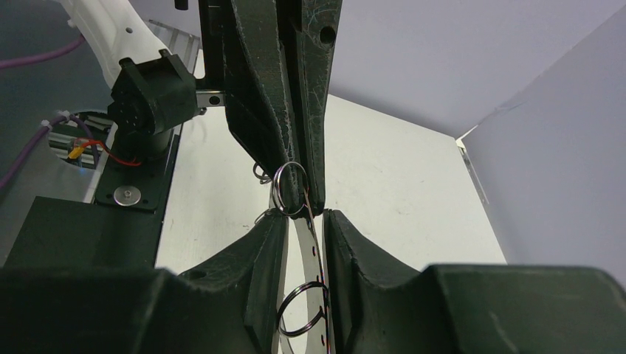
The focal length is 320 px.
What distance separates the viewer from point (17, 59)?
1.412 ft

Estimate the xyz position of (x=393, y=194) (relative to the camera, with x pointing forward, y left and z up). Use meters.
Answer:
(0.649, -0.168, -0.036)

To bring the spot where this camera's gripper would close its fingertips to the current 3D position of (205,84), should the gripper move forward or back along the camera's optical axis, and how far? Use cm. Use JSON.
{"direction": "forward", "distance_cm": 3.5}

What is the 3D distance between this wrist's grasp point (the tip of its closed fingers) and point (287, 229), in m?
0.010

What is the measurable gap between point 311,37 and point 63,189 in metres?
0.378

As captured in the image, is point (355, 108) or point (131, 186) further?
point (355, 108)

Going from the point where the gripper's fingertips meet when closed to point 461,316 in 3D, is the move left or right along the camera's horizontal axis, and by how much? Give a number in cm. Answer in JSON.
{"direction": "right", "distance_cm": 1.7}

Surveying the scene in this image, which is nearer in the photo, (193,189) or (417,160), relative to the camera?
(193,189)

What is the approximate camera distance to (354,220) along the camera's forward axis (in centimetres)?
56.1

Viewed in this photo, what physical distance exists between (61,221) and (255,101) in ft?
1.061

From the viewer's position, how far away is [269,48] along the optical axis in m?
0.136

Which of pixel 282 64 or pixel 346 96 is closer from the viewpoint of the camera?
pixel 282 64

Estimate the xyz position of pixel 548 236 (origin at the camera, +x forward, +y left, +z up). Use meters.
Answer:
(0.679, -0.511, -0.129)

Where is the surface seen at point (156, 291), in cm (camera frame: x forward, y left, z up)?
(3.5, 1.7, -1.3)

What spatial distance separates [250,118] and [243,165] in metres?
0.357

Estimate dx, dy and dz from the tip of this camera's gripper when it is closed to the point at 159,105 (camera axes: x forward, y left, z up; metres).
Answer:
(0.189, 0.157, 0.094)

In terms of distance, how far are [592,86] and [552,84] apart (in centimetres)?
8.2

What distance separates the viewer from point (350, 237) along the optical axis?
0.350 ft

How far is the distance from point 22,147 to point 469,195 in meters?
0.836

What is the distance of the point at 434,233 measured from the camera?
25.21 inches

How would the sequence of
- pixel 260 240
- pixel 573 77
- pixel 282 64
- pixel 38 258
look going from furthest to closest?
pixel 573 77 > pixel 38 258 > pixel 282 64 > pixel 260 240

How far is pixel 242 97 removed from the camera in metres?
0.167

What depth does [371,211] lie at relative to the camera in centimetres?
59.3

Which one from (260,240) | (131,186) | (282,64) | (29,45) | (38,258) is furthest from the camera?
(29,45)

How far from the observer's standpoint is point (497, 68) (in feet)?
2.419

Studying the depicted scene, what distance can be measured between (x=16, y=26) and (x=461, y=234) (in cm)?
84.8

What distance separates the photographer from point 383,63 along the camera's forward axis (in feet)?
2.309
